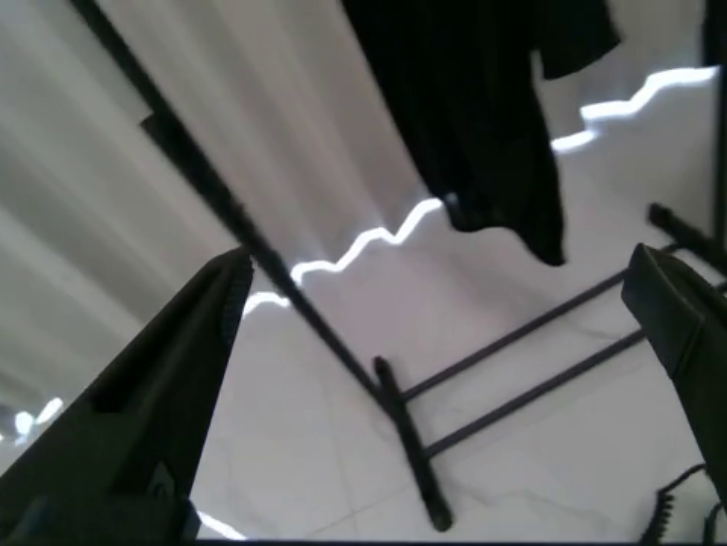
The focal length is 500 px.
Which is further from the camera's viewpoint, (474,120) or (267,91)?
(267,91)

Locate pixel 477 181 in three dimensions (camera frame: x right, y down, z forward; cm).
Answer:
(15.2, -12.1, 64.6)

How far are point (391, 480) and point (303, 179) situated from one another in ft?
2.309

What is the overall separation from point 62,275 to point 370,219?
740 millimetres

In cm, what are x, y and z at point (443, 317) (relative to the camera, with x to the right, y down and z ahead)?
(18.2, 10.2, 111.4)

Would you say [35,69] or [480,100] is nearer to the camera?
[480,100]

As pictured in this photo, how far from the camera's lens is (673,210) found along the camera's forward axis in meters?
1.045

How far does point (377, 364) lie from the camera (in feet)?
3.555

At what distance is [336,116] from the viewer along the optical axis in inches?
44.64

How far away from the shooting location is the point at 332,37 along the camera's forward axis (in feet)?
3.377

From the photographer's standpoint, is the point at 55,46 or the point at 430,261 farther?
the point at 430,261

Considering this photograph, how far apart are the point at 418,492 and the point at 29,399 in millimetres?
1139

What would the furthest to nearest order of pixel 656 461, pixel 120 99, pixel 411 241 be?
pixel 411 241
pixel 120 99
pixel 656 461

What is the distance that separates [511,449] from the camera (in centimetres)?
86.2

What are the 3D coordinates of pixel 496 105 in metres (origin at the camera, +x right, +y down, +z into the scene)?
(0.146, -0.184, 0.534)

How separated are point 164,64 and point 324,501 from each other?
89.3 cm

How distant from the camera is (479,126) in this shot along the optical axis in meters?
0.570

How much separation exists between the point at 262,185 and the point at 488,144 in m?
0.727

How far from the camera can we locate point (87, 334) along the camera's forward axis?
1297 mm

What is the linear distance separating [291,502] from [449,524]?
1.036 ft

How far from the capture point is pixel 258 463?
1050 millimetres

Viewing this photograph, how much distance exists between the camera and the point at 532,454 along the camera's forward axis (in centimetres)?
84.2

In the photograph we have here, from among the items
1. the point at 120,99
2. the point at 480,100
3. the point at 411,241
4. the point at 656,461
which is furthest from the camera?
the point at 411,241
